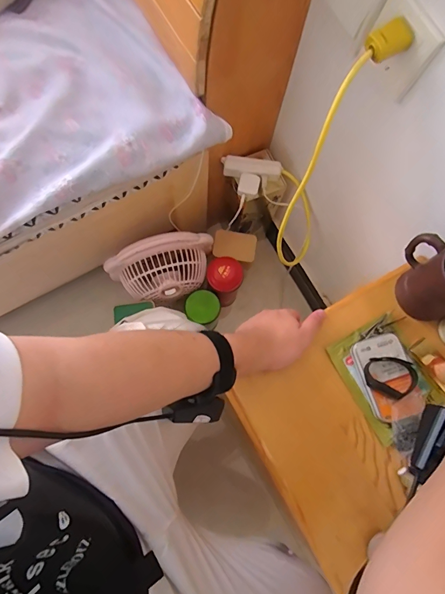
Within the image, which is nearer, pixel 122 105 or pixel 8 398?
pixel 8 398

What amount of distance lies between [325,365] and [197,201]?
0.524 m

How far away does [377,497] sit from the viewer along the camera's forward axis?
466 millimetres

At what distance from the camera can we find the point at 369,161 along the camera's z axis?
806mm

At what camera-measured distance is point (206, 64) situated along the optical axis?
529 mm

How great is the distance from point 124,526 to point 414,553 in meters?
0.351

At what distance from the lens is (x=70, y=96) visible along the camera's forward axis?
588 mm

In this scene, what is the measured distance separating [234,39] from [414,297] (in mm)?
442

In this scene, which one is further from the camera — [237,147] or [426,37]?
[237,147]

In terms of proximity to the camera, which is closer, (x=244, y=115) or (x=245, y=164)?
(x=244, y=115)

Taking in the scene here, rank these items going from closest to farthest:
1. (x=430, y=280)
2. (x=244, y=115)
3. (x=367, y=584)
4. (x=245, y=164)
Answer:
(x=367, y=584) → (x=430, y=280) → (x=244, y=115) → (x=245, y=164)

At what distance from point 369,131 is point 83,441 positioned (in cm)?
79.1

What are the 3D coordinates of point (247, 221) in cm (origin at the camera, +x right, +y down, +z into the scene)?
(6.1, -18.5, 88.7)

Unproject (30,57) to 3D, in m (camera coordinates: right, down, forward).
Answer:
(-0.320, -0.399, 0.604)

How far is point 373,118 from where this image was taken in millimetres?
749

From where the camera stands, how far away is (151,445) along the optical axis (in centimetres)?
51.8

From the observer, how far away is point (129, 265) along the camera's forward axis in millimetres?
826

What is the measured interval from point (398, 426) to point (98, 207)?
58.5cm

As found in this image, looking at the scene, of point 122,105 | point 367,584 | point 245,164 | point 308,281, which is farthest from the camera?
point 308,281

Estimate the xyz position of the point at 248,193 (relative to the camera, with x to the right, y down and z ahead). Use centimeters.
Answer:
(5.5, -21.8, 76.2)

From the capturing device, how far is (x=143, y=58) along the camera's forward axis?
606 millimetres

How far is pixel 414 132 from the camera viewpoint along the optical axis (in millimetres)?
743

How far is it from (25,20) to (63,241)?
0.387 m
